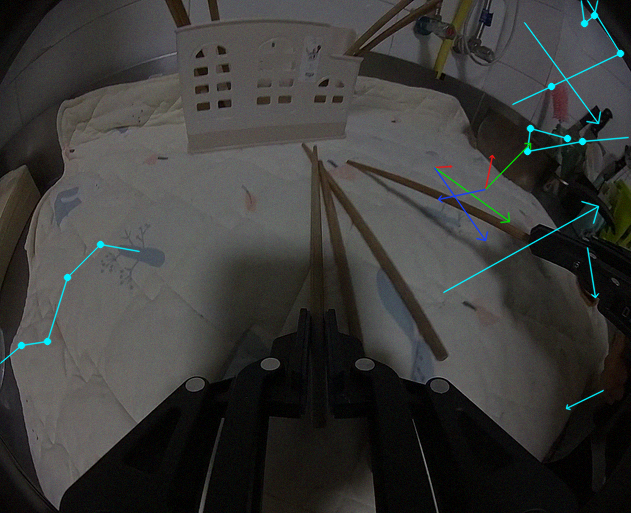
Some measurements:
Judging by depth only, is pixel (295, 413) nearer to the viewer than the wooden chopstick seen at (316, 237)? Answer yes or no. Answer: Yes
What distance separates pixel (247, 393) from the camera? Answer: Approx. 6.4 centimetres
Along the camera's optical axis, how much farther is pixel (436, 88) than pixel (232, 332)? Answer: Approx. 24.5 centimetres
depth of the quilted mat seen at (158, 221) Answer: Approx. 15.9 centimetres
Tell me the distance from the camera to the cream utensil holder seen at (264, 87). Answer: Approx. 19.1 centimetres
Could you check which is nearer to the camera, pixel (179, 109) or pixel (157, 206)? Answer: Pixel (157, 206)
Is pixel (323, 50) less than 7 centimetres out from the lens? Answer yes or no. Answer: No
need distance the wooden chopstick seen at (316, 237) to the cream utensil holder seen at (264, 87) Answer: Approx. 16.1 centimetres
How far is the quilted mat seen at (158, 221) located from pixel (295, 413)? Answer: Approx. 16.9 centimetres
